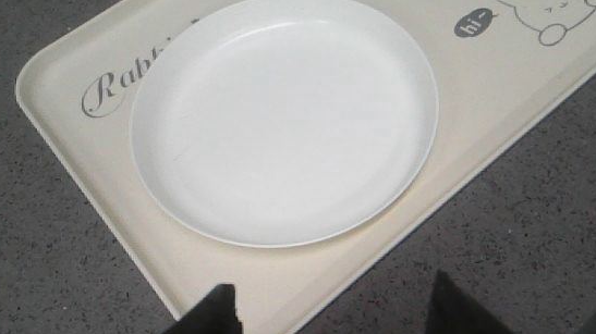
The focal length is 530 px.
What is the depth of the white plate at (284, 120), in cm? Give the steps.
Physical size ≈ 18.4 cm
Edges: (132, 141), (437, 98)
Size in pixels = √((437 - 132)² + (141 - 98)²) = 308 px
Depth = focal length × physical size / size in pixels = 530 × 18.4 / 308 = 31.7 cm
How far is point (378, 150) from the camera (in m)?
0.32
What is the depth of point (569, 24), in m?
0.35
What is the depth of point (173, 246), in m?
0.30
